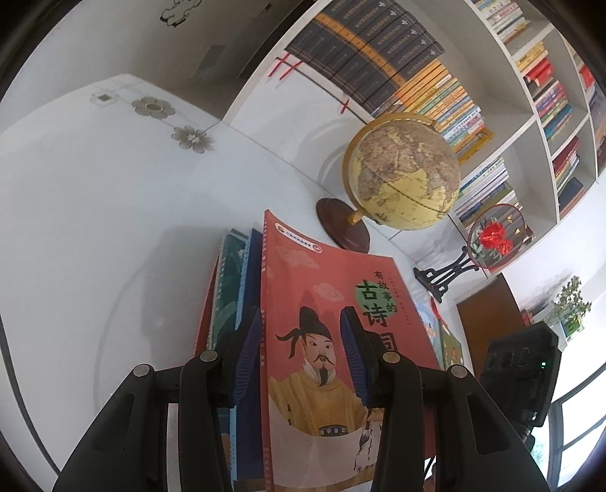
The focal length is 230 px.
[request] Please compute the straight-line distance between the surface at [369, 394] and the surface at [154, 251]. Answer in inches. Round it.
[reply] 8
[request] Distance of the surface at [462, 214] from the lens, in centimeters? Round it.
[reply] 56
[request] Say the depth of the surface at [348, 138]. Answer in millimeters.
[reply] 416
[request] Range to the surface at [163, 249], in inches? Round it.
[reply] 8
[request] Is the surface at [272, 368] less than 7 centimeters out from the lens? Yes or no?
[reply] no
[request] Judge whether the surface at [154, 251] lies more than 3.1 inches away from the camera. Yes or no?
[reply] yes
